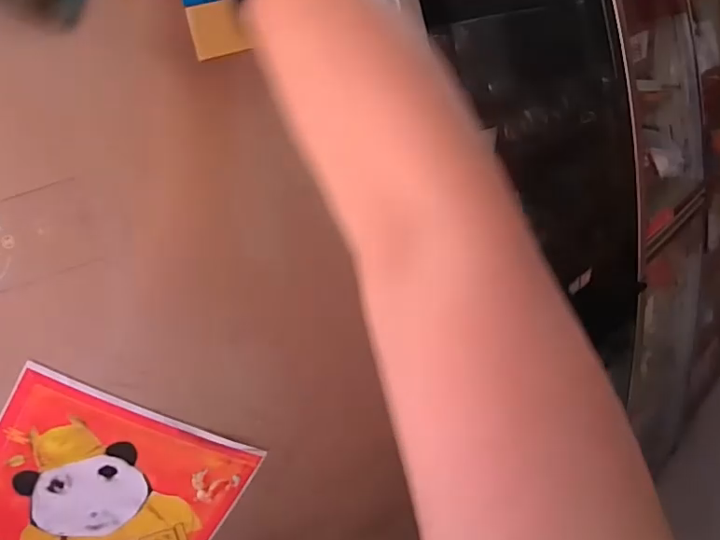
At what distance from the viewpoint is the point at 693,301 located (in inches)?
58.47

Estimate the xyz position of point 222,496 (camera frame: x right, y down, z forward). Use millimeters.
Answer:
(-102, 188, 439)

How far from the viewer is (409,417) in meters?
0.220

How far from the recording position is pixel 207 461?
423 millimetres

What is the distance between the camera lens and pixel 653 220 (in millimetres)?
1189

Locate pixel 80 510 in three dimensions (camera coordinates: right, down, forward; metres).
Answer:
(-0.198, 0.191, 0.375)

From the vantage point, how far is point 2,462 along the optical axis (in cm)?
33.3

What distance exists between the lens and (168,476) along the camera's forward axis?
16.02 inches

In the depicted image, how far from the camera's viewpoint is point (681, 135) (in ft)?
4.136

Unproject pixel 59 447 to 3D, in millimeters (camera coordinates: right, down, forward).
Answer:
(-202, 131, 352)

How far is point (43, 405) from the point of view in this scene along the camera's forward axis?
0.340 m

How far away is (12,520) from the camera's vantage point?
34.4 centimetres
